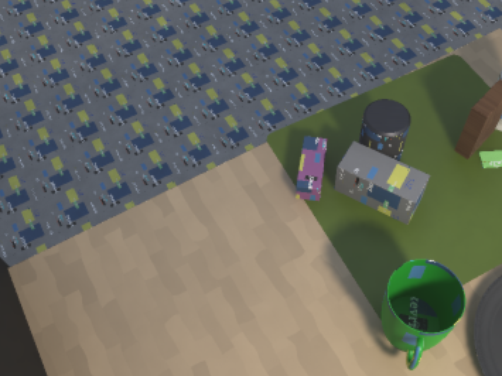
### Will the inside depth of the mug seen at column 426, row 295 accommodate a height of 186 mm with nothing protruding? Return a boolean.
False

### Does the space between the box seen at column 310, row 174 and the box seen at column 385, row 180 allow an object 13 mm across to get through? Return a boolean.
True

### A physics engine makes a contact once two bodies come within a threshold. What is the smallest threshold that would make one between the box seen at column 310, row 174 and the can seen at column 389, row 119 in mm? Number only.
53

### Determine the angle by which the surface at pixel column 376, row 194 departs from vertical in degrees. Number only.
1

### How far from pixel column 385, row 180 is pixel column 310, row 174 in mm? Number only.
121

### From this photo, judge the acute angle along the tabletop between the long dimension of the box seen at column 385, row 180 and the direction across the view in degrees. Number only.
32

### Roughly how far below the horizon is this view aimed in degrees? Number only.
59

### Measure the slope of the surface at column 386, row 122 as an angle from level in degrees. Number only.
0

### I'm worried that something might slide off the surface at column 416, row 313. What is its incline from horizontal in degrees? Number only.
0

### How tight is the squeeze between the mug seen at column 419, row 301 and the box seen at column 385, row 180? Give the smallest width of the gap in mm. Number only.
114

